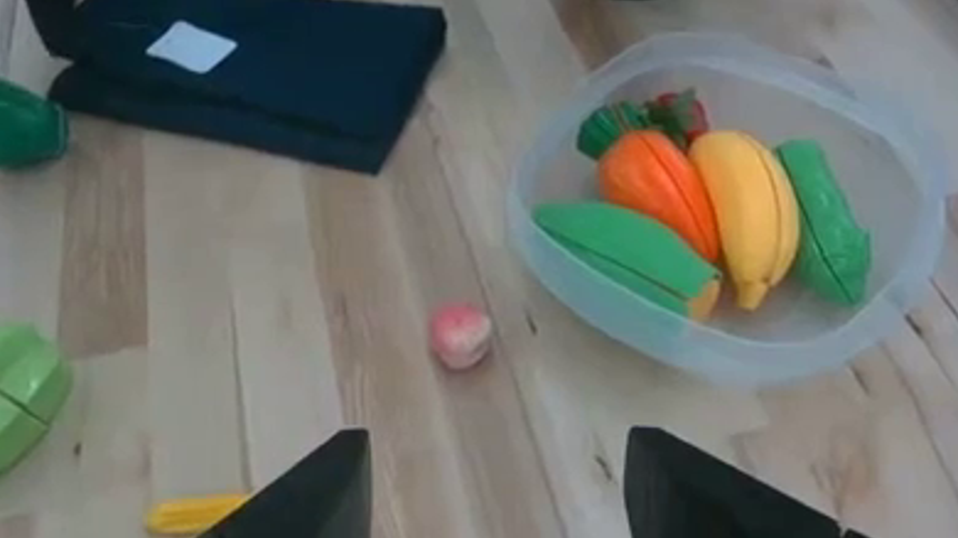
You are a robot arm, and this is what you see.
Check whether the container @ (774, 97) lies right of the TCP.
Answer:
yes
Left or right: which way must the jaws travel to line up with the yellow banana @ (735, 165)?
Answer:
right
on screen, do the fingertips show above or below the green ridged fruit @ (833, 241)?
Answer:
below
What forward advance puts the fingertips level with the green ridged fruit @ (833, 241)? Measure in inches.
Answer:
9.4
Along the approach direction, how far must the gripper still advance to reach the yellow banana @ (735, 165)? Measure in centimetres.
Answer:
26.8
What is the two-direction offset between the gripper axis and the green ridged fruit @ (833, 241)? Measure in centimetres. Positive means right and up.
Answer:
16.4, -3.2
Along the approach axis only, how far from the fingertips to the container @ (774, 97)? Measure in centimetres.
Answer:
31.3
